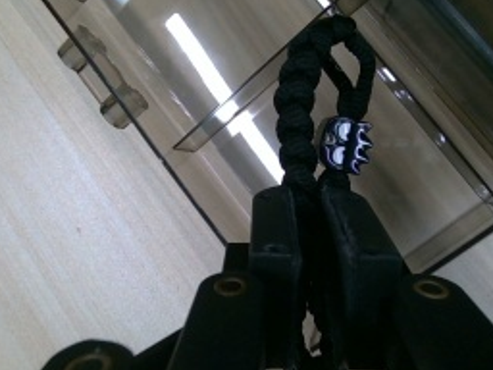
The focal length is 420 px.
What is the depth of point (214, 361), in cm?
5.3
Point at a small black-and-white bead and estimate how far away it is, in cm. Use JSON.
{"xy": [347, 145], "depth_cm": 9.7}
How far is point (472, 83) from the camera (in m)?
0.16
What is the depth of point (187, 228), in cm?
16.5
